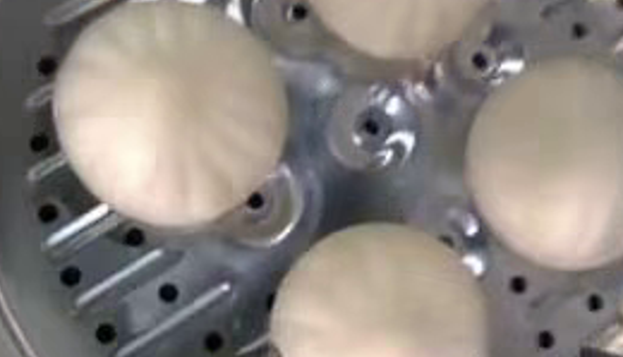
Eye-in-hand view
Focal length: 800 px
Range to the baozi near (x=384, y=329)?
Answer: Approximately 0.243 meters.
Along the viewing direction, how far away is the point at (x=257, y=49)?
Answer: Approximately 0.268 meters.
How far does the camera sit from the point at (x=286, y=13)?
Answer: Approximately 0.303 meters.
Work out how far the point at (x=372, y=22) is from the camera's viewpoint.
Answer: Approximately 0.280 meters.
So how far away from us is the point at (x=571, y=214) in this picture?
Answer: Approximately 0.262 meters.
